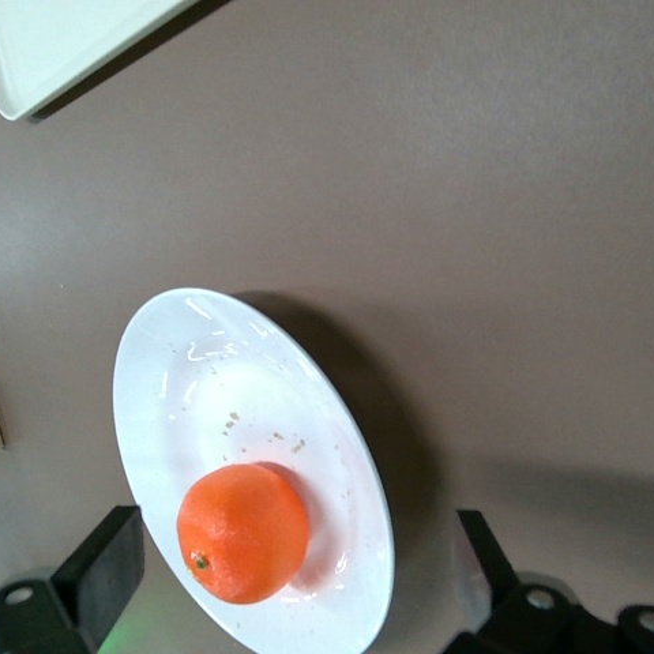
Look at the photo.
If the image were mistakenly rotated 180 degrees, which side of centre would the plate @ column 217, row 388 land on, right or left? right
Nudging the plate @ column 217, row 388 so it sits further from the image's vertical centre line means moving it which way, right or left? left
